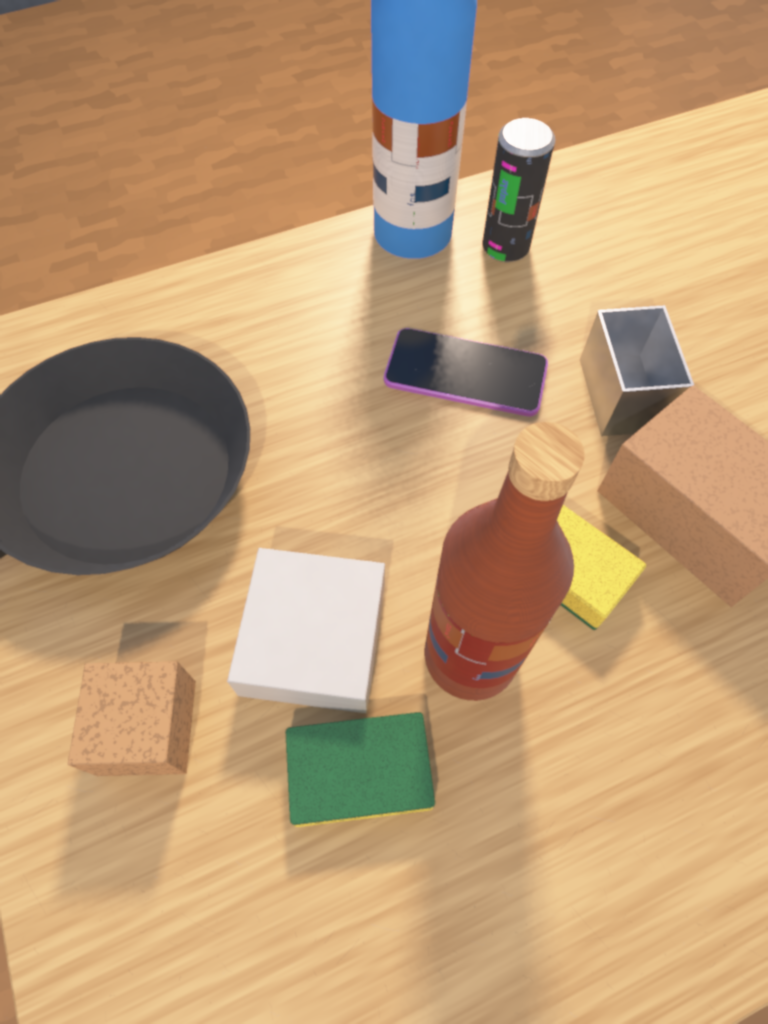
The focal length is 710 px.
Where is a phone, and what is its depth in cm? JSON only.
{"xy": [467, 371], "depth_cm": 69.4}
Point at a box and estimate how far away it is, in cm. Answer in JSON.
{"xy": [133, 719], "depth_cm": 49.1}
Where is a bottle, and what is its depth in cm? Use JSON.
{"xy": [504, 569], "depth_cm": 36.7}
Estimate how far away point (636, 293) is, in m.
0.753
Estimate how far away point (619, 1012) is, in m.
0.463
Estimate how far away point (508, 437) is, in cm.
66.9
